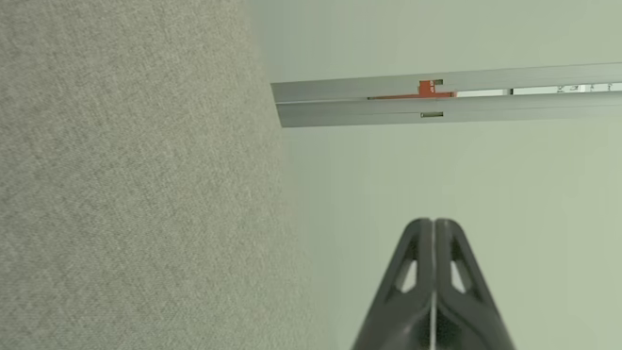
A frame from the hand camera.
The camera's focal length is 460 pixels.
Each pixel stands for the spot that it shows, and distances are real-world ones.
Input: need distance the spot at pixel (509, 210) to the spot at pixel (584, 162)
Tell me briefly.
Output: 14.6 cm or so.
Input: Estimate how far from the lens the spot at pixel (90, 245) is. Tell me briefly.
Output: Around 20.3 cm.
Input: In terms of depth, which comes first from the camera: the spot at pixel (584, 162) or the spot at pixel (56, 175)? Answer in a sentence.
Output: The spot at pixel (56, 175) is closer to the camera.
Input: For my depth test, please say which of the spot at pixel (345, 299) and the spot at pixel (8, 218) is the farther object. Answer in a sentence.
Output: The farther one is the spot at pixel (345, 299).
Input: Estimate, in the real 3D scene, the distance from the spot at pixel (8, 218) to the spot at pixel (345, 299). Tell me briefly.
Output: ~78.6 cm
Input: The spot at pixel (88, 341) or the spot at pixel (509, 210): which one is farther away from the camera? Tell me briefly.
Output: The spot at pixel (509, 210), I'd say.
